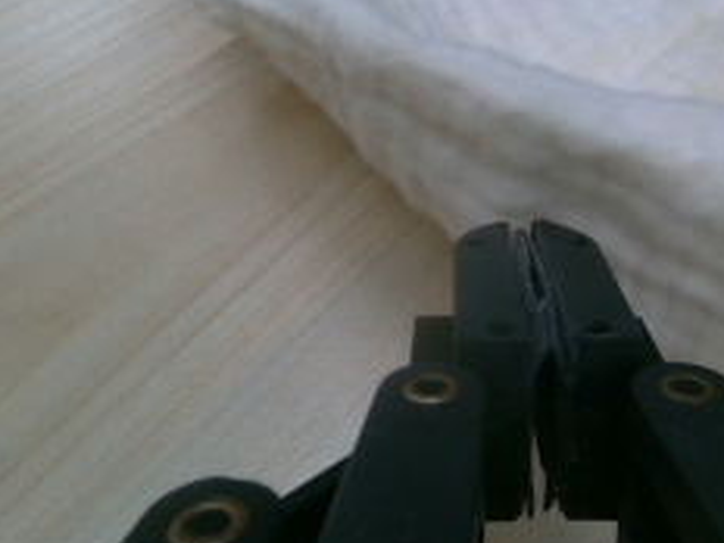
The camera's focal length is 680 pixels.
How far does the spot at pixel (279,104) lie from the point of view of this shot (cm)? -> 15.5 centimetres
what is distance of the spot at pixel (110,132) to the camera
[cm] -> 15.1 centimetres
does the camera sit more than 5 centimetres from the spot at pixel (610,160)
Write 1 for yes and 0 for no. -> 1
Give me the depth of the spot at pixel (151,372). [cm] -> 12.5 centimetres
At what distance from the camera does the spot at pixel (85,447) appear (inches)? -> 4.7 inches
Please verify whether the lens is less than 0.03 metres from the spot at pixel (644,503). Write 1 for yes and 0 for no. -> 0
